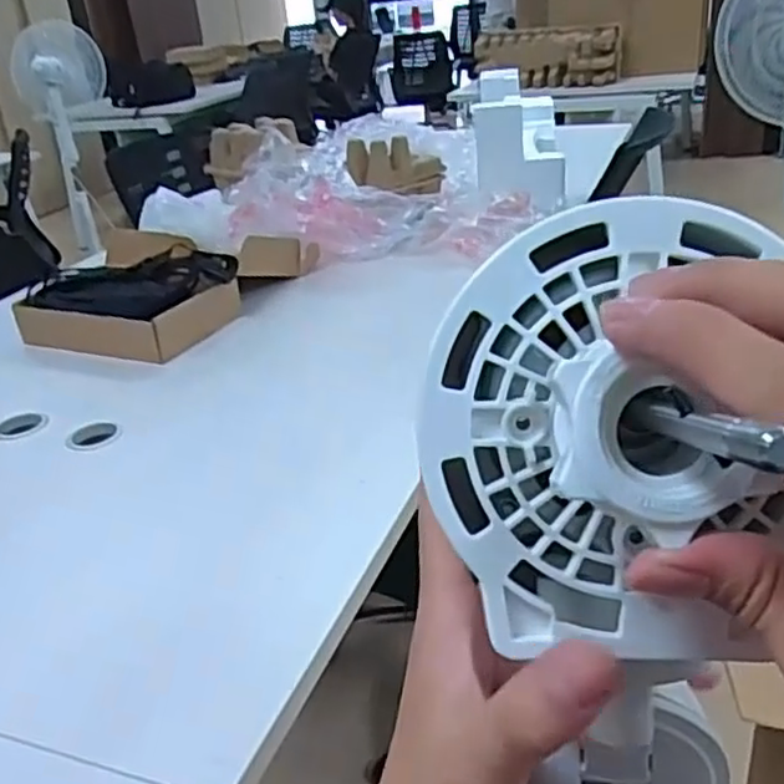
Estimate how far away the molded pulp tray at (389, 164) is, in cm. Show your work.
Edges: (345, 166), (444, 166)
Real size ≈ 20.6 cm
Size in pixels = 444 - 345 = 99 px
Focal length ≈ 810 px
Distance from the camera = focal length × real size / size in pixels = 810 × 20.6 / 99 = 168.5 cm
